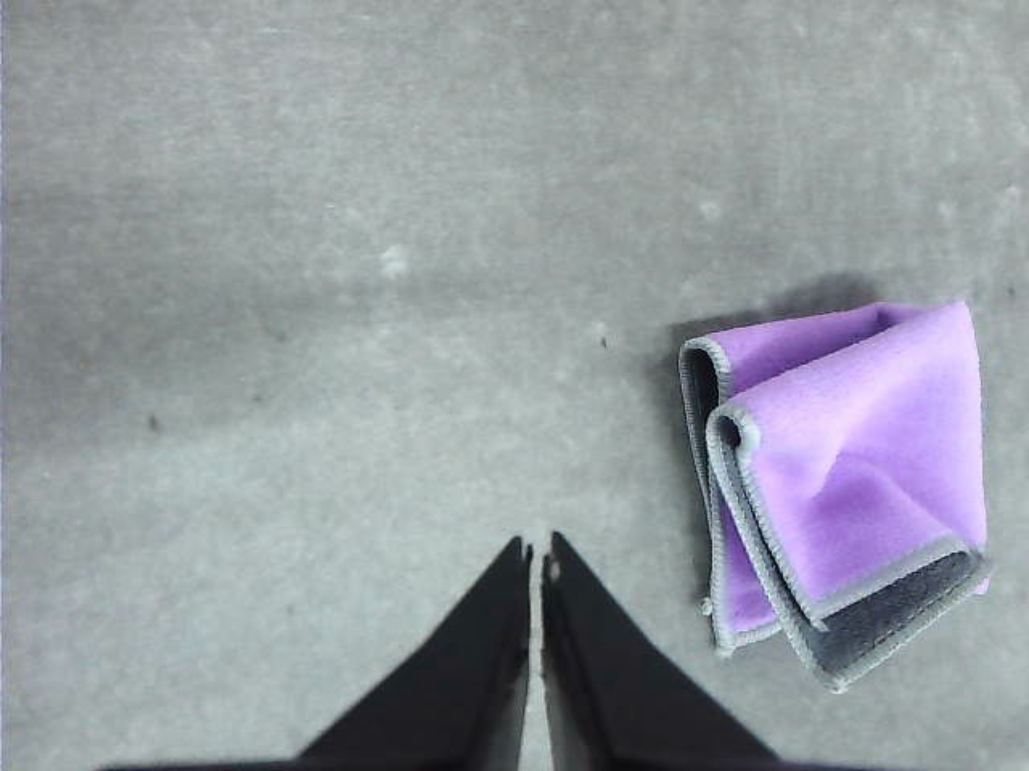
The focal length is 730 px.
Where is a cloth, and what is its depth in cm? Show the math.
Location: (833, 424)
Edges: (822, 315), (867, 671)
Apparent span = √((867 - 822)² + (671 - 315)²) = 359 px
Real span ≈ 13.2 cm
Depth = focal length × real span / apparent span = 730 × 13.2 / 359 = 26.8 cm
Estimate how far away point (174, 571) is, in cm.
21.4
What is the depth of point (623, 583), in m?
0.27
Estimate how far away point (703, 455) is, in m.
0.28
